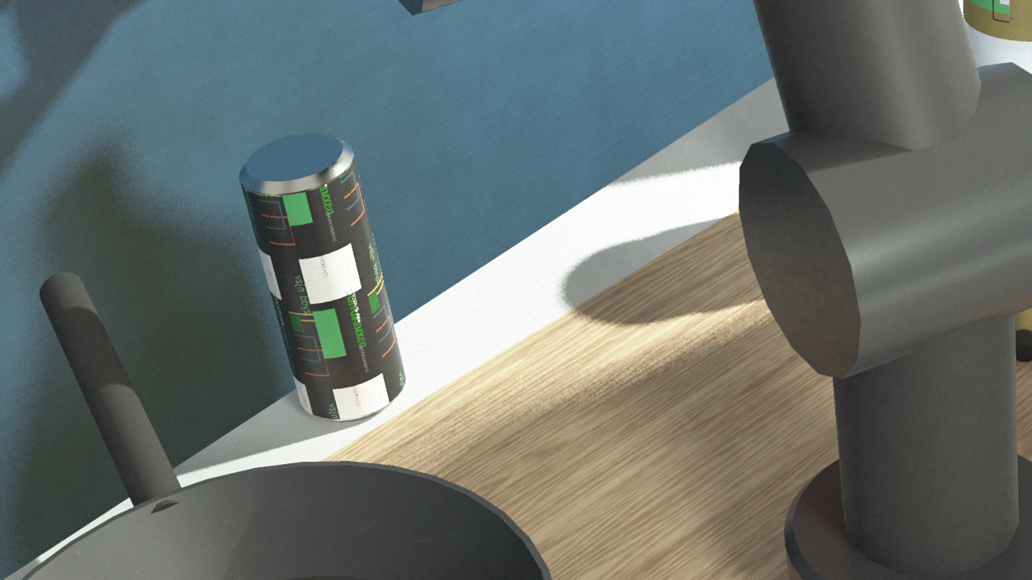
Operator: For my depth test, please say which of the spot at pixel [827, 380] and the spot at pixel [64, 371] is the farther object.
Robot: The spot at pixel [64, 371].
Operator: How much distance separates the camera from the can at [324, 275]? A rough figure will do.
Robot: ~0.84 m.
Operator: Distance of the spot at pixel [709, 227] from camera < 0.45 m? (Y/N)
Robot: N.
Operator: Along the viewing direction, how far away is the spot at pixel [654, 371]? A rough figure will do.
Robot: ~0.88 m.
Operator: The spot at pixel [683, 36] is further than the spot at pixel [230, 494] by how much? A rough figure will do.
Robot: ~0.67 m.
